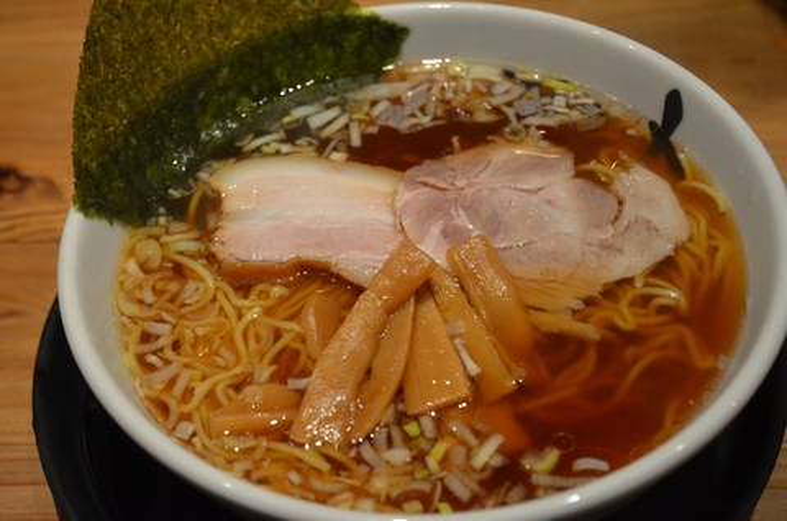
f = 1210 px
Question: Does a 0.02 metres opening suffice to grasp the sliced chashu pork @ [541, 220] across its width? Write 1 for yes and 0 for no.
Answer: 0

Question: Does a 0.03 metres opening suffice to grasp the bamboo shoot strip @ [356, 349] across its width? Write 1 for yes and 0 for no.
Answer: 1

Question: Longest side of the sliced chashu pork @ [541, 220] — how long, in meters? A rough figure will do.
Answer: 0.08

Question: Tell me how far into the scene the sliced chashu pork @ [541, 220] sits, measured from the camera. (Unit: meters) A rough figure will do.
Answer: 0.35

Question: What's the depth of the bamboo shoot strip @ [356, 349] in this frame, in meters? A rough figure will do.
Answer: 0.31

